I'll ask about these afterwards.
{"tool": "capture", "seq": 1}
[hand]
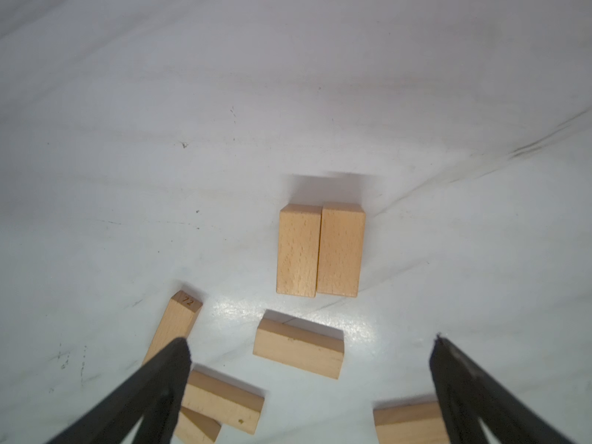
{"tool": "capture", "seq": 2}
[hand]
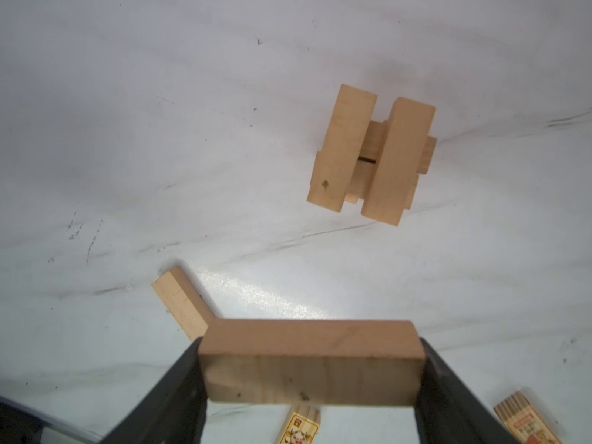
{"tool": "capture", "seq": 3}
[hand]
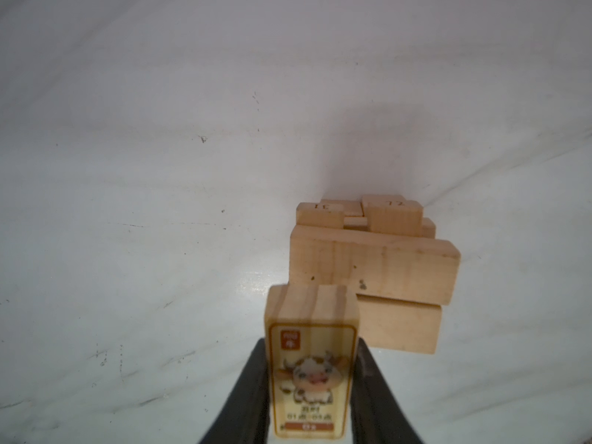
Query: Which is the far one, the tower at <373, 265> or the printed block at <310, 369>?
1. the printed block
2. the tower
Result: 2
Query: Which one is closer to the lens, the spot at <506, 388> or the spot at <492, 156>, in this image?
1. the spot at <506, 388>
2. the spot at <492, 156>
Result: 2
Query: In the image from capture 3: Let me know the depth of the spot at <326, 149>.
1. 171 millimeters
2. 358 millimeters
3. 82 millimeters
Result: 1
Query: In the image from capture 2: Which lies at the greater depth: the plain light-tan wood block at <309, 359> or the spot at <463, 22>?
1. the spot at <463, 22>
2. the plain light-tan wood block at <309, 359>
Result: 1
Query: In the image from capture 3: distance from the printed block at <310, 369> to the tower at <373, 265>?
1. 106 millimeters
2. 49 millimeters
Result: 2
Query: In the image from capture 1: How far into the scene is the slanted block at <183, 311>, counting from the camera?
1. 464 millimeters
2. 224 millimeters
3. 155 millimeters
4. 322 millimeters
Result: 2
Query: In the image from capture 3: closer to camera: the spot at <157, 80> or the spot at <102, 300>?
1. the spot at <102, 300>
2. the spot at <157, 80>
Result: 2
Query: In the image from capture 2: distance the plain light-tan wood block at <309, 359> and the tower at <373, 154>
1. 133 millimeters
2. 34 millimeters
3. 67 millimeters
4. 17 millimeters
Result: 1
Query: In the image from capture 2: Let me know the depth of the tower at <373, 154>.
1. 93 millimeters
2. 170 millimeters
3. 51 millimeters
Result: 2
